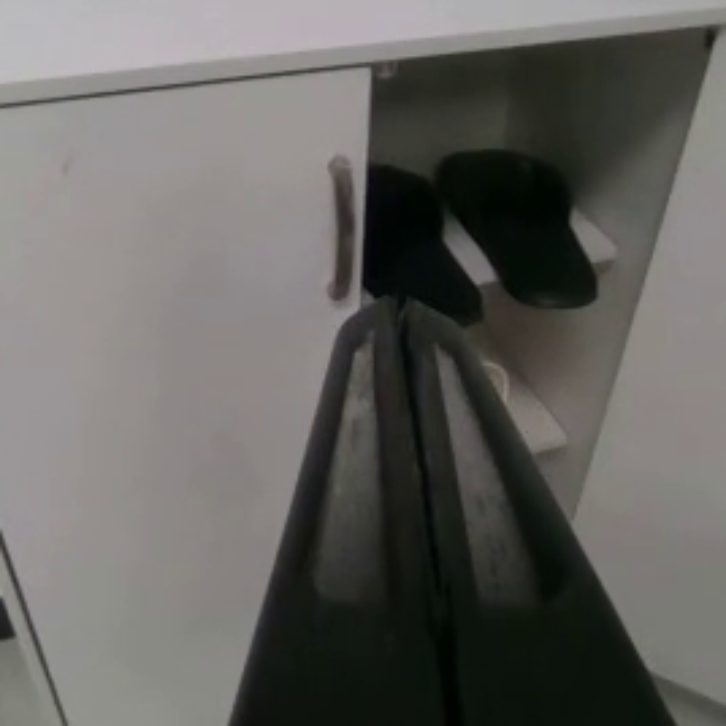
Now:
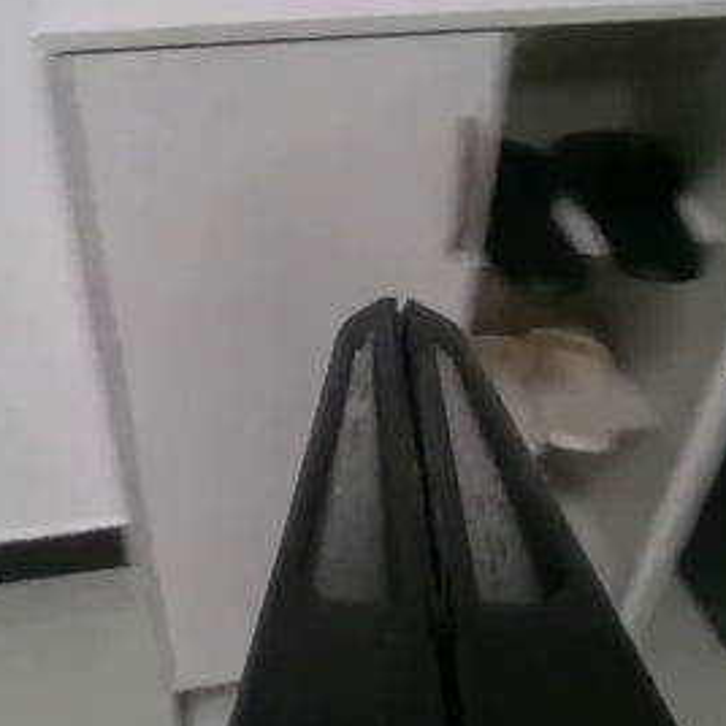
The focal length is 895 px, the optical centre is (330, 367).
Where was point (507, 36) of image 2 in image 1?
[375, 69]
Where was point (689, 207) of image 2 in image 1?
[579, 227]
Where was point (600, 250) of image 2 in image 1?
[491, 278]
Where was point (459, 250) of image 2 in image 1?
[343, 293]
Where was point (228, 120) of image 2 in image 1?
[73, 180]
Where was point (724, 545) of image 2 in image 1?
hidden
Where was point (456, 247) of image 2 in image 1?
[339, 290]
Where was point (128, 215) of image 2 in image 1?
out of view
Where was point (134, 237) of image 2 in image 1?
out of view
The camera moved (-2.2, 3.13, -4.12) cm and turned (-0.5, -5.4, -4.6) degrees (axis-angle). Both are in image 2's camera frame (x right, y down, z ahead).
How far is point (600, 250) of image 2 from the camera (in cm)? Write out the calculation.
In image 1: (491, 278)
Lens distortion: small
Without the rotation = (491, 278) rotated by (0.5, 5.4, 4.6) degrees = (587, 285)
Disparity in y = 285 - 250 = 35 px
Pixels from centre = 285 - 367 = -82 px
Depth = (focal length * move down - pixels from centre * move ahead) / disparity = (895 * 3.13 - (-82) * (-4.12)) / 35 = (2801.35 - 337.84) / 35 = 2463.51 / 35 = 70.4 cm
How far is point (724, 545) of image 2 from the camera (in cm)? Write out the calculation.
In image 1: hidden, so can't triangulate
Depth by eye ~ 105.0 cm
